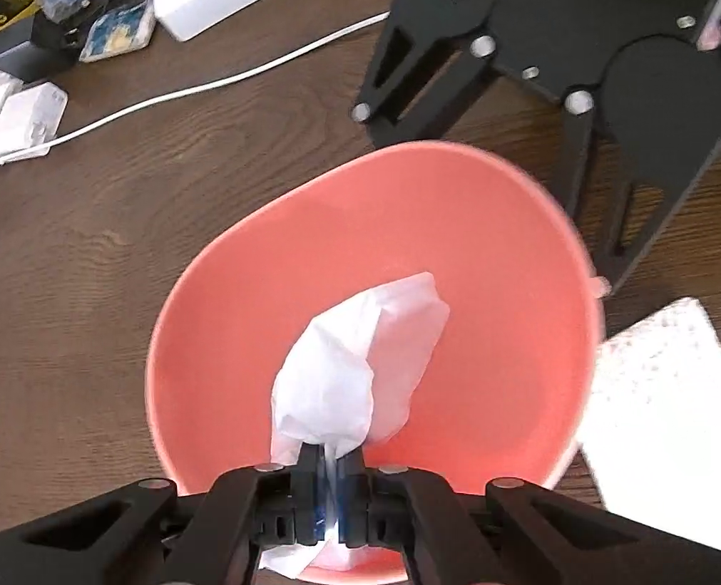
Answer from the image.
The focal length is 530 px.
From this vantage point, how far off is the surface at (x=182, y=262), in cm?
26.9 centimetres
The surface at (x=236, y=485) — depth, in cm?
9.3 centimetres
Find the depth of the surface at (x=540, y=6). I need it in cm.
14.4 centimetres
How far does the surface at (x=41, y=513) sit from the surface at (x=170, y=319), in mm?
209 millimetres
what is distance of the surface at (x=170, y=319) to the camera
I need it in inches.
6.6 inches
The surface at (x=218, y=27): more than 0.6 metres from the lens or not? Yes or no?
No
